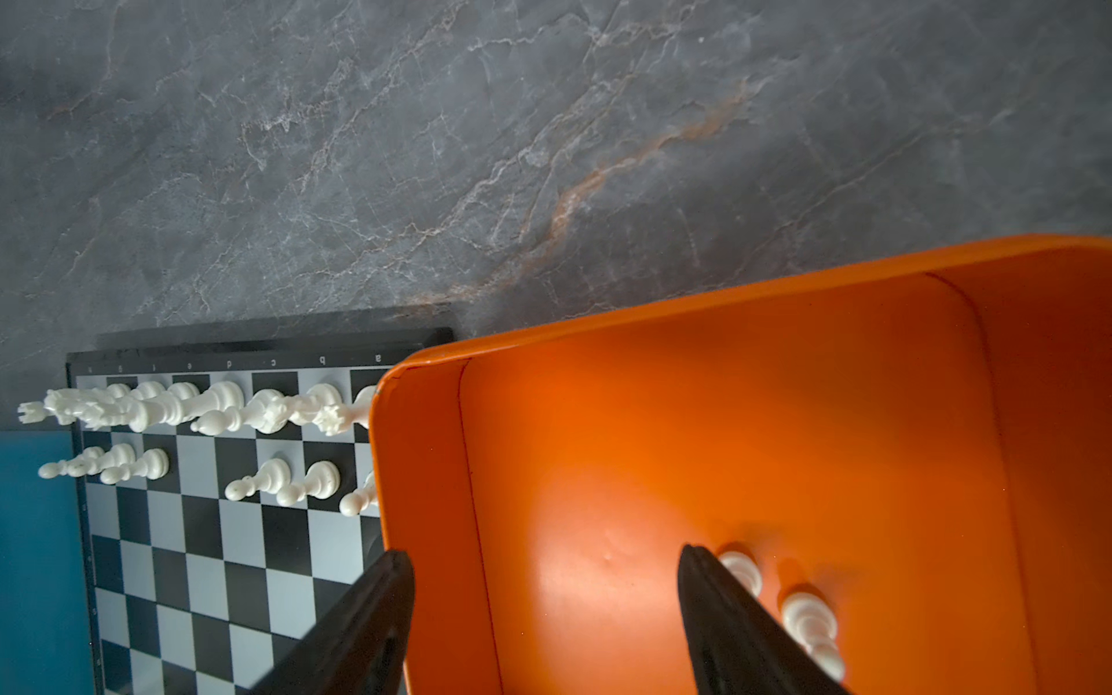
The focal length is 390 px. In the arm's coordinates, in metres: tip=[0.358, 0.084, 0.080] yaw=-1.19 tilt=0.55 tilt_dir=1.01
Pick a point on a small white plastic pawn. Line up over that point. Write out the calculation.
Small white plastic pawn: at (357, 500)
Spot straight below the gripper: (594, 476)
Gap right in the picture ≈ -0.087 m
Gap up in the picture ≈ -0.008 m
Picture right, in the arm's axes = (cos(yaw), sin(yaw)) = (cos(-1.19), sin(-1.19)) = (0.372, -0.928)
Picture up, in the arm's axes = (-sin(yaw), cos(yaw)) = (0.928, 0.372)
Move = gap right × picture right + gap up × picture up = -0.087 × (0.372, -0.928) + (-0.008) × (0.928, 0.372) = (-0.040, 0.078) m
New position = tip + move = (0.358, 0.084) + (-0.040, 0.078) = (0.318, 0.162) m
Distance to move = √((-0.040)² + 0.078²) = 0.088 m
Lined up to begin with (within 0.02 m)? 0.088 ≥ 0.02, so no
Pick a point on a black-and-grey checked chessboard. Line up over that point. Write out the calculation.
Black-and-grey checked chessboard: at (214, 577)
Spot straight below the gripper: (594, 476)
Gap right in the picture ≈ -0.209 m
Gap up in the picture ≈ -0.072 m
Picture right, in the arm's axes = (cos(yaw), sin(yaw)) = (cos(-1.19), sin(-1.19)) = (0.372, -0.928)
Picture up, in the arm's axes = (-sin(yaw), cos(yaw)) = (0.928, 0.372)
Move = gap right × picture right + gap up × picture up = -0.209 × (0.372, -0.928) + (-0.072) × (0.928, 0.372) = (-0.145, 0.167) m
New position = tip + move = (0.358, 0.084) + (-0.145, 0.167) = (0.213, 0.251) m
Distance to move = √((-0.145)² + 0.167²) = 0.221 m
Lined up to begin with (within 0.02 m)? 0.221 ≥ 0.02, so no
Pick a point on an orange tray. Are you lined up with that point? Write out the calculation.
Orange tray: at (863, 421)
Spot straight below the gripper: (594, 476)
Gap right in the picture ≈ 0.088 m
Gap up in the picture ≈ 0.026 m
Picture right, in the arm's axes = (cos(yaw), sin(yaw)) = (cos(-1.19), sin(-1.19)) = (0.372, -0.928)
Picture up, in the arm's axes = (-sin(yaw), cos(yaw)) = (0.928, 0.372)
Move = gap right × picture right + gap up × picture up = 0.088 × (0.372, -0.928) + 0.026 × (0.928, 0.372) = (0.057, -0.072) m
New position = tip + move = (0.358, 0.084) + (0.057, -0.072) = (0.415, 0.012) m
Distance to move = √(0.057² + (-0.072)²) = 0.092 m
Lined up (within 0.02 m)? 0.092 ≥ 0.02, so no
